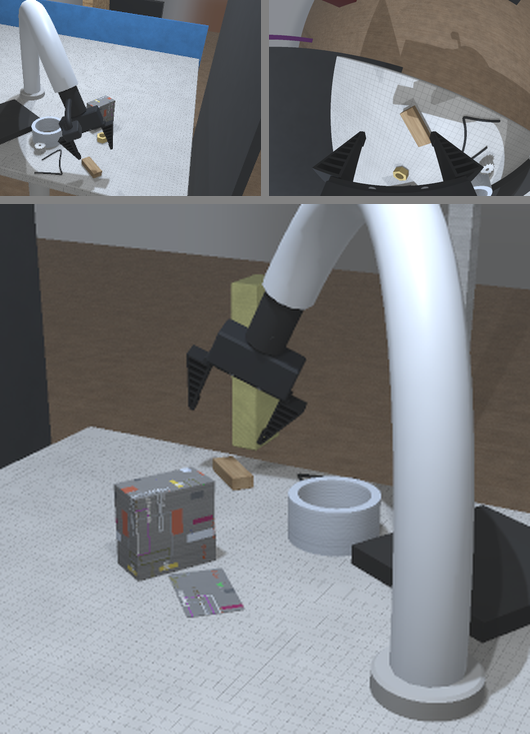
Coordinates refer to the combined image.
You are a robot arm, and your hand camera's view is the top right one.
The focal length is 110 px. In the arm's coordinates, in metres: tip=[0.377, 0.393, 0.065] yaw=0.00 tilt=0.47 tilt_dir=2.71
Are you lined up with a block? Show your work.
Block: pixel (416, 126)
Going straight down, the gripper lands at: (410, 122)
Offset right in the image: about 0.011 m
Offset up in the image: about -0.005 m
Image right, in the arm's axes = (cos(yaw), sin(yaw)) = (cos(0.00), sin(0.00)) = (1.000, 0.000)
Image up, in the arm's axes = (-sin(yaw), cos(yaw)) = (0.000, 1.000)
Move = offset right * image right + offset up * image up = 0.011 * (1.000, 0.000) + (-0.005) * (0.000, 1.000) = (0.011, -0.005) m
Goal = tip + move = (0.377, 0.393) + (0.011, -0.005) = (0.388, 0.388) m
Distance to move = sqrt(0.011^2 + (-0.005)^2) = 0.012 m
Lined up (within 0.02 m)? 0.012 < 0.02, so yes
